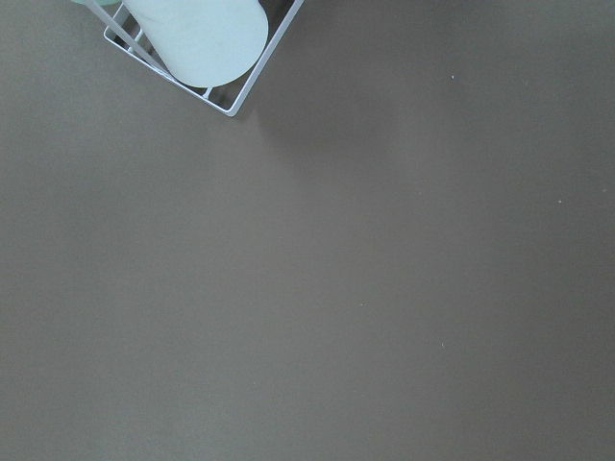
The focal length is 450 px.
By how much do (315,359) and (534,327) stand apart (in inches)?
7.12

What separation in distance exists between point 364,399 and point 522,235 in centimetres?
18.7

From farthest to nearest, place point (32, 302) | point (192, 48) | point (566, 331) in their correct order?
1. point (32, 302)
2. point (566, 331)
3. point (192, 48)

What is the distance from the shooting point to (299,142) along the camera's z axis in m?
0.380

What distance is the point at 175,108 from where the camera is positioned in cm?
38.9

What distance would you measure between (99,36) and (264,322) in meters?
0.291

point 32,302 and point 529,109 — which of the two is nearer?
point 529,109

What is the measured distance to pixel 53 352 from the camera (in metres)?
0.395

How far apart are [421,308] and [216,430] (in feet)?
0.666

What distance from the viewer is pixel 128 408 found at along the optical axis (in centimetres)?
38.9

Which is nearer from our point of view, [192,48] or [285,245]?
[192,48]

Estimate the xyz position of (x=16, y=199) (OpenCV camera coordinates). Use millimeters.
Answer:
(-261, -30, 399)

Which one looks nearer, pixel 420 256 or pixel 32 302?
pixel 420 256

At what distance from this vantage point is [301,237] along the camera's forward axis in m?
0.379

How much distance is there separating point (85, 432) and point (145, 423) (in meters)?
0.056

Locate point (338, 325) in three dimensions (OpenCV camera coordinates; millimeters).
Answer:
(26, 77, 376)

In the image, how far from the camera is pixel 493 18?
36.8 cm

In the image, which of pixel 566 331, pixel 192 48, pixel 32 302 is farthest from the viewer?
pixel 32 302

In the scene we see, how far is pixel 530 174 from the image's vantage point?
14.35 inches

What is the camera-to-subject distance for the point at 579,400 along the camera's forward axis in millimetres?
360

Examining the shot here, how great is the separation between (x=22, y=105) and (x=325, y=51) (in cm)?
27.5

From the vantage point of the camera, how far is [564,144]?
1.189 ft

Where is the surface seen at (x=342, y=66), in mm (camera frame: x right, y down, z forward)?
(29, -141, 378)
